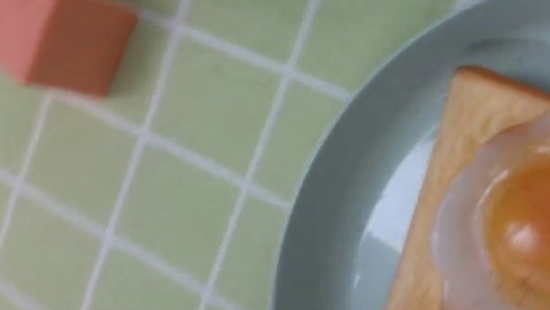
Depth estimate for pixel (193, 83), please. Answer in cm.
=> 30.3
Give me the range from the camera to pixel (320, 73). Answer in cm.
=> 27.5
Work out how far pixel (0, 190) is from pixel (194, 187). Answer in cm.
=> 9.4
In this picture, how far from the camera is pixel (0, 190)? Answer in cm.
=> 35.1
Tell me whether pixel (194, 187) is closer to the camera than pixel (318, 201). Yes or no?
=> no
